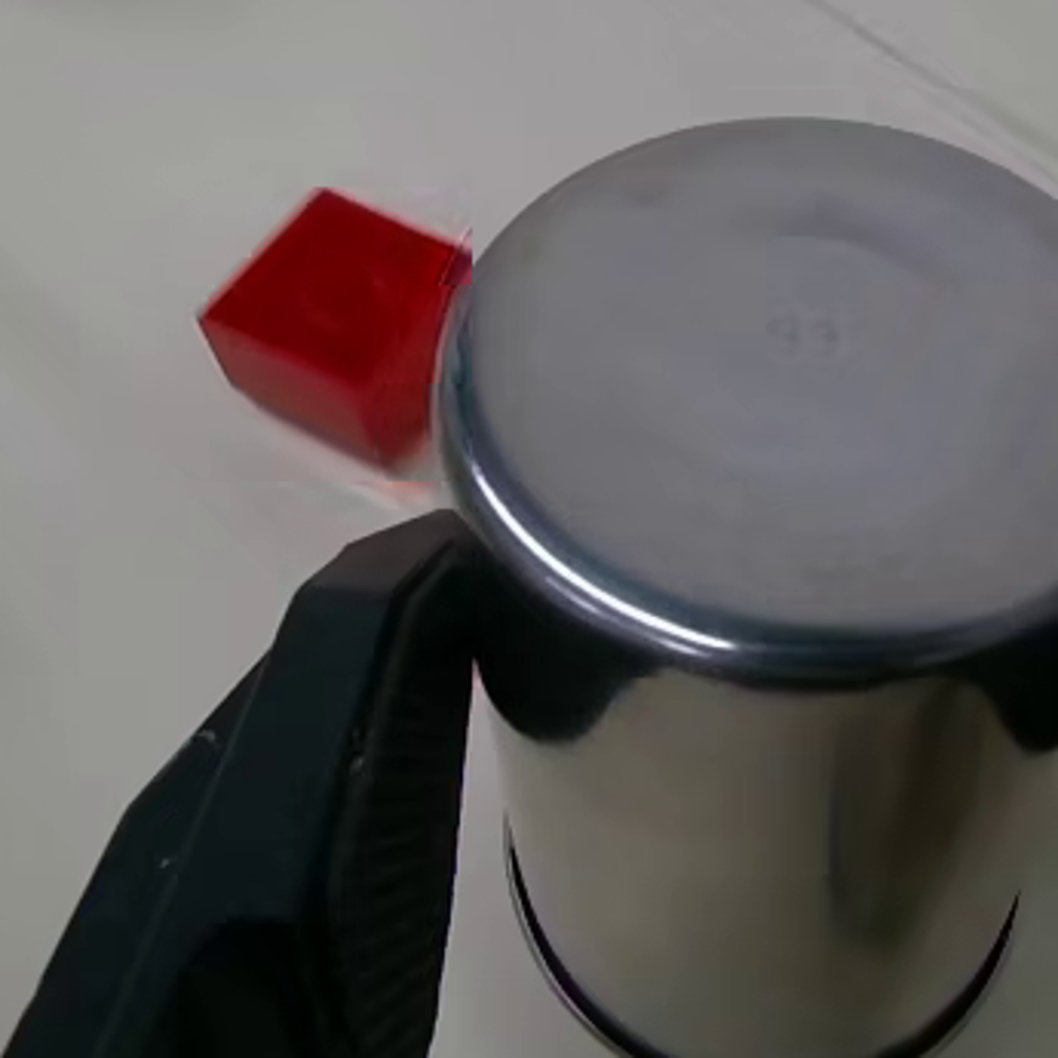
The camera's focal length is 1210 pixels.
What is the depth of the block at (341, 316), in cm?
20.3
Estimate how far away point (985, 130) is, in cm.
24.6
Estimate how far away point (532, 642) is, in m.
0.08
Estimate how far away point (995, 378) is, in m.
0.08
